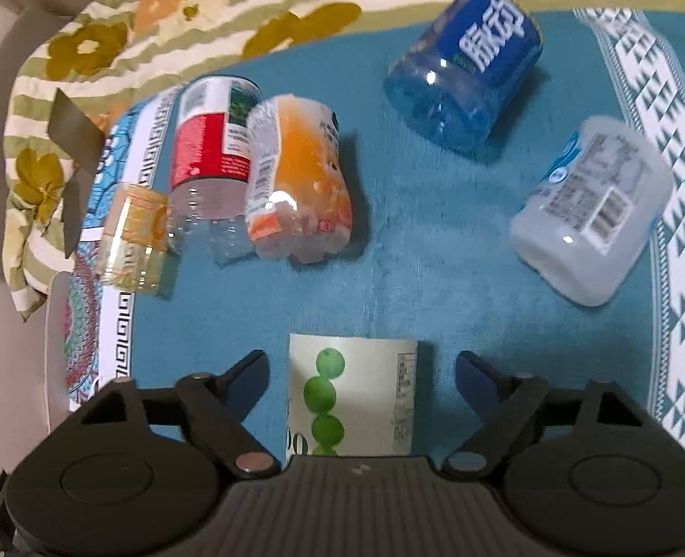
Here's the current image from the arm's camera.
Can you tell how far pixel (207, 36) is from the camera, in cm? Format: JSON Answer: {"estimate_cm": 62.7}
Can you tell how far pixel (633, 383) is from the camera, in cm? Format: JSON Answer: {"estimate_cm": 14.3}
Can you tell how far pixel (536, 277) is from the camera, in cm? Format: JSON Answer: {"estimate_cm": 17.4}
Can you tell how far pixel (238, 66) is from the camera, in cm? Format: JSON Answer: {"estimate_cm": 29.4}
